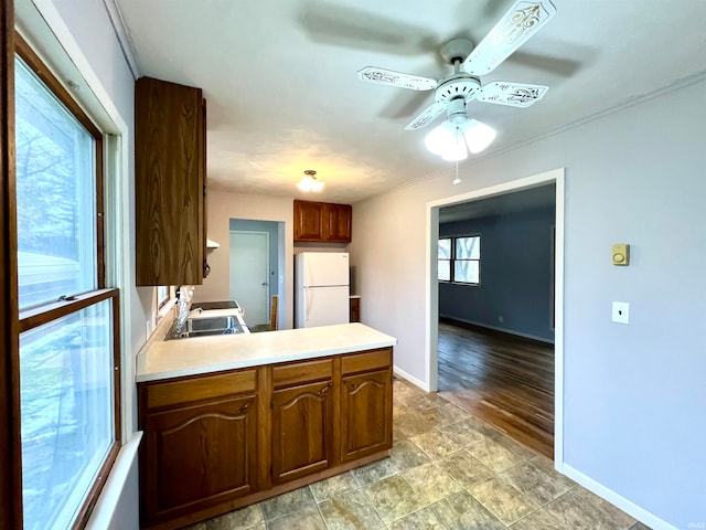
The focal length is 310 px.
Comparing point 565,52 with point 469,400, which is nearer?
point 565,52

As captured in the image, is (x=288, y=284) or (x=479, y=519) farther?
(x=288, y=284)

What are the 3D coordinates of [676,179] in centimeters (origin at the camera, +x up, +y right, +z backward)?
(44, 166, -157)

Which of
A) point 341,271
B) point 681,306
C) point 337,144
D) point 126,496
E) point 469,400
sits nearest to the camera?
point 126,496

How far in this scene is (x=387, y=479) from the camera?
1986 mm

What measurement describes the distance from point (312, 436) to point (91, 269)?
148 cm

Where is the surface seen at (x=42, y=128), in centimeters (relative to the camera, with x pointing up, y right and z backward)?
(36, -82, -81)

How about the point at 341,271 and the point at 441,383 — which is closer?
the point at 441,383

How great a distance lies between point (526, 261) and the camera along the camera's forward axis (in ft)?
19.0

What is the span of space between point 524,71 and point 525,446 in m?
2.52

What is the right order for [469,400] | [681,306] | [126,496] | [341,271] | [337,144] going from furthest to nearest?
[341,271]
[469,400]
[337,144]
[681,306]
[126,496]

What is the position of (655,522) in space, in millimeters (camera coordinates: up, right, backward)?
(-1364, 1604, -1625)

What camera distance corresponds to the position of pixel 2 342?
53 cm

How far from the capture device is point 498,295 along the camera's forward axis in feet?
20.9

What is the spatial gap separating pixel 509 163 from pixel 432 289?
1.40 meters

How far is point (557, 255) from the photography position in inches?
82.9

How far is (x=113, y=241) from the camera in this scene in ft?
4.05

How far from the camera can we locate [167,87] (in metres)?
1.56

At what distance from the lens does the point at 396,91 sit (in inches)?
64.2

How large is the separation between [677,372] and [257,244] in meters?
5.81

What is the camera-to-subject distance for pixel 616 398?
1.80 metres

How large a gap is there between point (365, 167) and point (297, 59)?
1613 mm

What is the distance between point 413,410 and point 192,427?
2.00 metres
